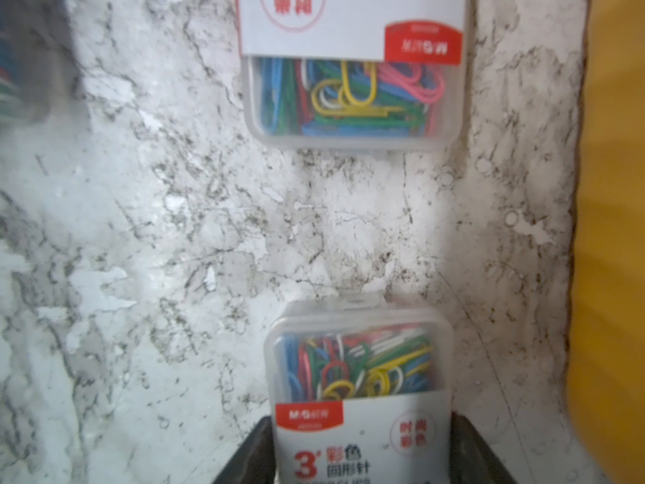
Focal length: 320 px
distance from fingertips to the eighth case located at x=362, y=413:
1.4 centimeters
